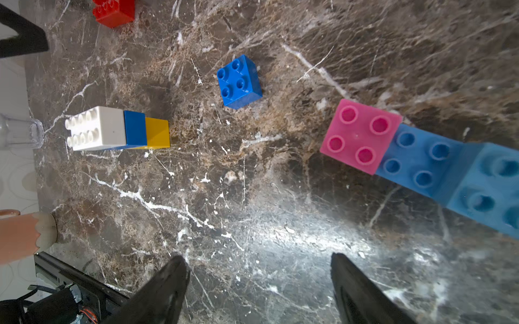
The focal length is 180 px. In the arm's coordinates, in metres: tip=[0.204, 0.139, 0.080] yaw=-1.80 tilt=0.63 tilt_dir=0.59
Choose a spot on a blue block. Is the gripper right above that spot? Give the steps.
Blue block: pixel (238, 81)
Going straight down, the gripper lands at: (299, 219)
Offset right in the image ≈ -0.047 m
Offset up in the image ≈ 0.111 m
Image right, in the arm's axes = (cos(yaw), sin(yaw)) = (cos(-1.80), sin(-1.80)) = (-0.227, -0.974)
Image up, in the arm's axes = (-sin(yaw), cos(yaw)) = (0.974, -0.227)
Move = offset right · image right + offset up · image up = -0.047 · (-0.227, -0.974) + 0.111 · (0.974, -0.227) = (0.119, 0.021) m
New position = tip + move = (0.204, 0.139) + (0.119, 0.021) = (0.323, 0.160) m
Distance to move = √(0.119² + 0.021²) = 0.121 m
Lined up (within 0.02 m)? 0.121 ≥ 0.02, so no
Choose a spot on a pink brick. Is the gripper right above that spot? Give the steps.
Pink brick: pixel (363, 127)
Going straight down, the gripper lands at: (299, 219)
Offset right in the image ≈ 0.046 m
Offset up in the image ≈ 0.068 m
Image right, in the arm's axes = (cos(yaw), sin(yaw)) = (cos(-1.80), sin(-1.80)) = (-0.227, -0.974)
Image up, in the arm's axes = (-sin(yaw), cos(yaw)) = (0.974, -0.227)
Move = offset right · image right + offset up · image up = 0.046 · (-0.227, -0.974) + 0.068 · (0.974, -0.227) = (0.056, -0.060) m
New position = tip + move = (0.204, 0.139) + (0.056, -0.060) = (0.260, 0.079) m
Distance to move = √(0.056² + (-0.060)²) = 0.082 m
Lined up (within 0.02 m)? 0.082 ≥ 0.02, so no
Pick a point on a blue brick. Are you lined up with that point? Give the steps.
Blue brick: pixel (420, 154)
Going straight down, the gripper lands at: (299, 219)
Offset right in the image ≈ 0.076 m
Offset up in the image ≈ 0.055 m
Image right, in the arm's axes = (cos(yaw), sin(yaw)) = (cos(-1.80), sin(-1.80)) = (-0.227, -0.974)
Image up, in the arm's axes = (-sin(yaw), cos(yaw)) = (0.974, -0.227)
Move = offset right · image right + offset up · image up = 0.076 · (-0.227, -0.974) + 0.055 · (0.974, -0.227) = (0.036, -0.087) m
New position = tip + move = (0.204, 0.139) + (0.036, -0.087) = (0.240, 0.052) m
Distance to move = √(0.036² + (-0.087)²) = 0.094 m
Lined up (within 0.02 m)? 0.094 ≥ 0.02, so no
